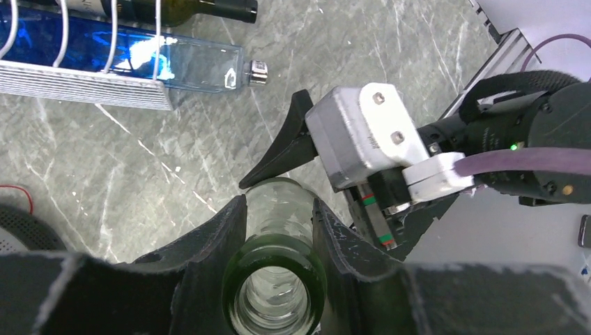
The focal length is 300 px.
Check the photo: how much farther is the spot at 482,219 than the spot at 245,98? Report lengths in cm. 13.5 centimeters.
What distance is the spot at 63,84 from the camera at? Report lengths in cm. 28.6 centimeters.
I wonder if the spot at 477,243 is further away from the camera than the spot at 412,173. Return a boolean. True
